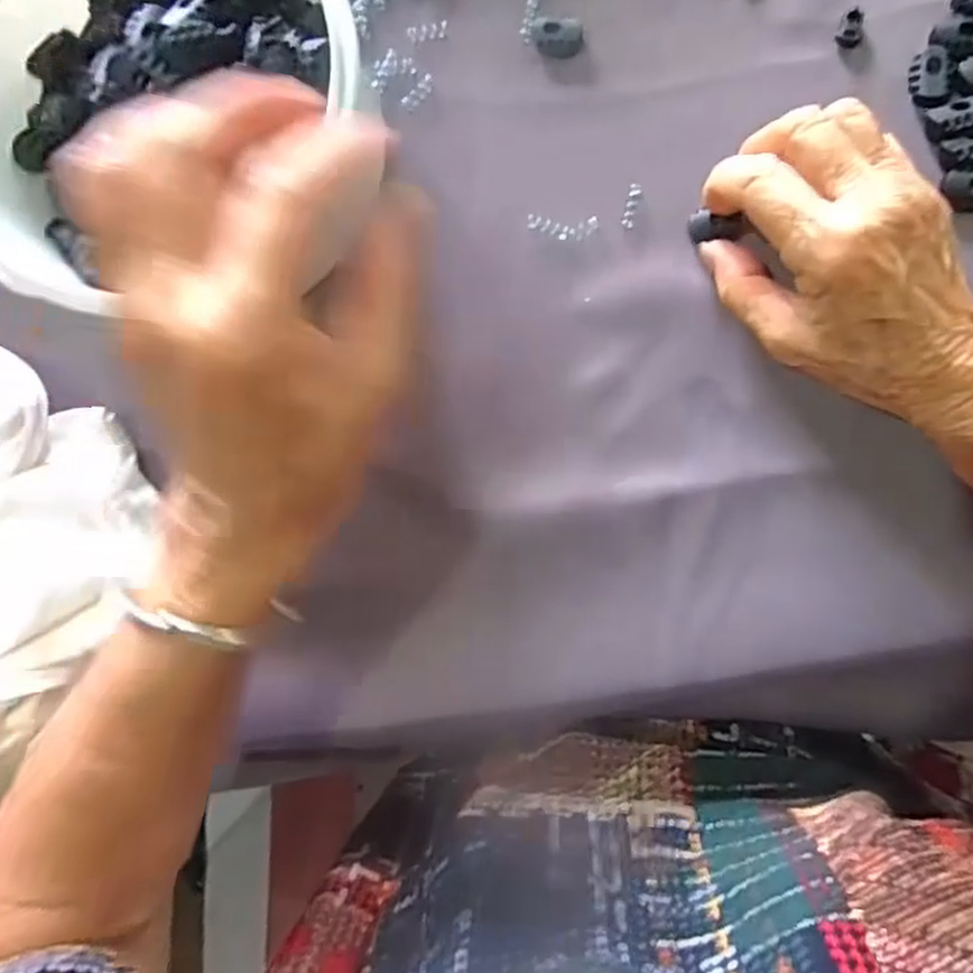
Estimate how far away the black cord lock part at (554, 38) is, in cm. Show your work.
Edge pixels: (530, 38), (585, 38)
Real span ≈ 2.4 cm
Span in the image = 585 - 530 = 55 px
Focal length ≈ 740 px
Distance from the camera = focal length · real span / span in the image = 740 · 2.4 / 55 = 32.3 cm
